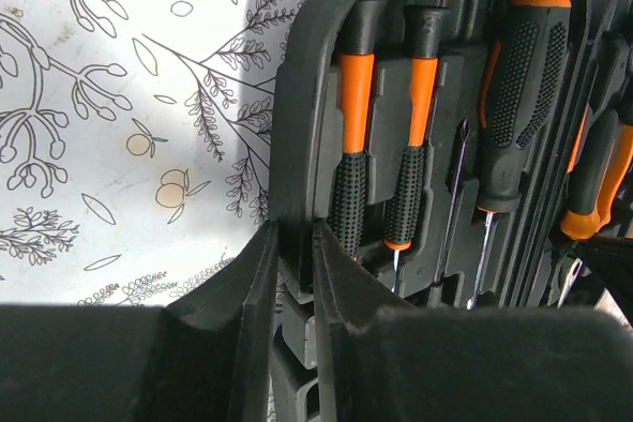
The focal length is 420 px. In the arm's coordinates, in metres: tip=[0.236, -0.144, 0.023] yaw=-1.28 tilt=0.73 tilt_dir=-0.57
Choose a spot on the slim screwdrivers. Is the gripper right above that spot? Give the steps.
Slim screwdrivers: at (350, 161)
Going straight down, the gripper lands at: (271, 211)
Gap right in the picture ≈ 0.016 m
Gap up in the picture ≈ 0.026 m
Picture right, in the arm's axes = (cos(yaw), sin(yaw)) = (cos(-1.28), sin(-1.28)) = (0.287, -0.958)
Picture up, in the arm's axes = (-sin(yaw), cos(yaw)) = (0.958, 0.287)
Move = gap right · picture right + gap up · picture up = 0.016 · (0.287, -0.958) + 0.026 · (0.958, 0.287) = (0.029, -0.008) m
Target = tip + move = (0.236, -0.144) + (0.029, -0.008) = (0.265, -0.152) m
Length of the move = √(0.029² + (-0.008)²) = 0.030 m
Lined up (within 0.02 m)? 0.030 ≥ 0.02, so no
